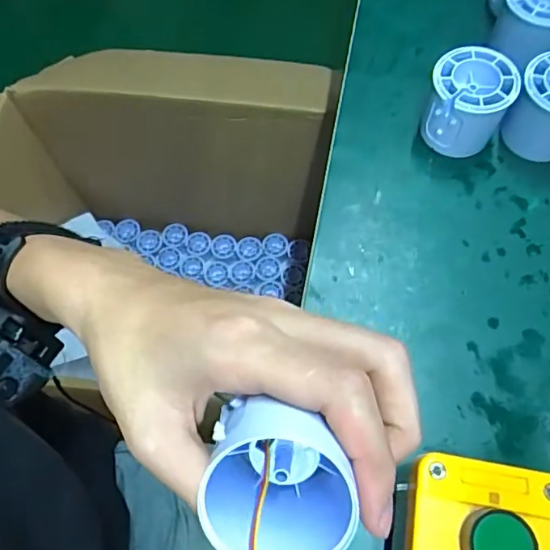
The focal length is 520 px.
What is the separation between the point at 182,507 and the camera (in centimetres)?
46.4

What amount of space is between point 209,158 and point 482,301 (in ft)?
2.108

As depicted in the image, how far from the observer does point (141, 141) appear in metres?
0.878

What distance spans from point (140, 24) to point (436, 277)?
180.9 cm

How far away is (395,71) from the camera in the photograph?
0.414 m

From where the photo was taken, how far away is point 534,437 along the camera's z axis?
0.977 ft

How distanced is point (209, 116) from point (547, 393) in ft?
2.159

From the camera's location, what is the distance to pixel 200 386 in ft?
0.621

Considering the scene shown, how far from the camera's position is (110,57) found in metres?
0.929

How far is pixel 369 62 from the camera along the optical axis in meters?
0.418

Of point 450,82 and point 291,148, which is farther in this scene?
point 291,148

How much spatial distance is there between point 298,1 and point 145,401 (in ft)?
6.013

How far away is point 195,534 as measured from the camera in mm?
454

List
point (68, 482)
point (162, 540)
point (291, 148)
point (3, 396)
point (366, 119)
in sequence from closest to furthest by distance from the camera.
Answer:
point (3, 396) < point (68, 482) < point (366, 119) < point (162, 540) < point (291, 148)

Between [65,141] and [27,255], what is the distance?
705 millimetres

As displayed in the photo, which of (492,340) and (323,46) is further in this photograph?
(323,46)

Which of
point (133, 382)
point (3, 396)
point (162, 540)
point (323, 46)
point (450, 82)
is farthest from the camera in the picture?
point (323, 46)

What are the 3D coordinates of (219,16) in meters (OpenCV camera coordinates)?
(-0.194, -0.906, 1.815)

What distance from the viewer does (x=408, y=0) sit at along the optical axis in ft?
1.462

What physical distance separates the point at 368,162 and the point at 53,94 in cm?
63.5

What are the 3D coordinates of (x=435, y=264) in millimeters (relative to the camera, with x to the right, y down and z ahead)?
(107, -7, 346)

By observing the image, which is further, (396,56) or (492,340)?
(396,56)

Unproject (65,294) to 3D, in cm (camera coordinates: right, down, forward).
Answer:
(-9.3, 0.8, 23.0)
